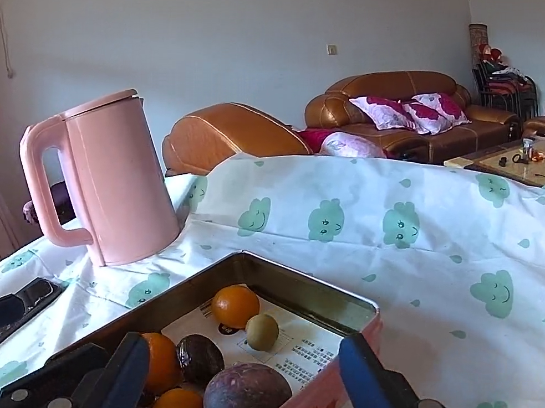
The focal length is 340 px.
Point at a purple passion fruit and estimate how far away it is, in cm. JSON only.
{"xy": [247, 400], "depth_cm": 16.6}
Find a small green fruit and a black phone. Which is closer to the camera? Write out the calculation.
Small green fruit: at (262, 332), depth ~ 24.9 cm
Black phone: at (17, 320), depth ~ 18.6 cm
Depths: 18.6 < 24.9
Closer to the camera: black phone
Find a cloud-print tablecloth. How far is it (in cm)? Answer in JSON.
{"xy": [488, 289], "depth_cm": 25.2}
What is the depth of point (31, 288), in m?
0.399
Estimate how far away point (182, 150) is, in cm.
166.7
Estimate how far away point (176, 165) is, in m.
1.790
